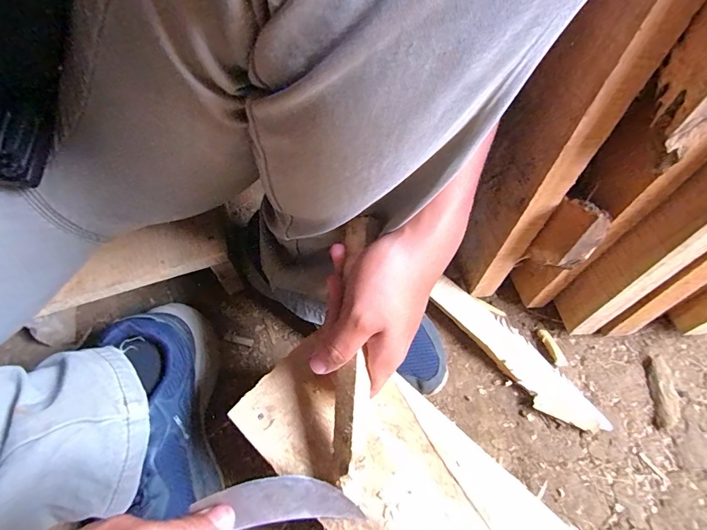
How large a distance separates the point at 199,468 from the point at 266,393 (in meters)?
0.127

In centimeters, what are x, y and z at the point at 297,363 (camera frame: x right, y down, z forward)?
(-4.7, 8.3, 33.0)

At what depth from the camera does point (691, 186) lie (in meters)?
0.318

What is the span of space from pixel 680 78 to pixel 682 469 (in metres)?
0.379

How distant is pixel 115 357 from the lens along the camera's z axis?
348 mm

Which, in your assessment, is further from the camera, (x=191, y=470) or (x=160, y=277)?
(x=160, y=277)

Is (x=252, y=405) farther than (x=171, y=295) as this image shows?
No

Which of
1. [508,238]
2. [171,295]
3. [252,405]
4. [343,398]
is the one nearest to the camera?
[343,398]

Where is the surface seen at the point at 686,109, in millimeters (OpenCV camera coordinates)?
(216, -101, 255)

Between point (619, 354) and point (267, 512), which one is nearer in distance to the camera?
point (267, 512)

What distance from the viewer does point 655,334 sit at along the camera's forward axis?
47.6 centimetres

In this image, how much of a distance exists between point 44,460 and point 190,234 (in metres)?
0.232

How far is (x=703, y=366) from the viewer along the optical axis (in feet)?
1.489

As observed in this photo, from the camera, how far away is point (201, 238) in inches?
16.59

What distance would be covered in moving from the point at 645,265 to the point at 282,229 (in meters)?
0.336

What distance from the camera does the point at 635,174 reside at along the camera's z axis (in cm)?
32.5

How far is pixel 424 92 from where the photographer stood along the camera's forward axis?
0.420ft

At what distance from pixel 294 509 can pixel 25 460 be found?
17.5 cm

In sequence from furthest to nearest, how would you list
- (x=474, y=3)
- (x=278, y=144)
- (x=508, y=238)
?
(x=508, y=238), (x=278, y=144), (x=474, y=3)

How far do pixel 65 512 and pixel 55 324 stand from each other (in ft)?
0.746

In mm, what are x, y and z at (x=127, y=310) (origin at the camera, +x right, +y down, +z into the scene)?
(-286, 58, 498)

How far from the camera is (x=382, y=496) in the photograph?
28.0 cm

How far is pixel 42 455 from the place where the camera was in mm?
258
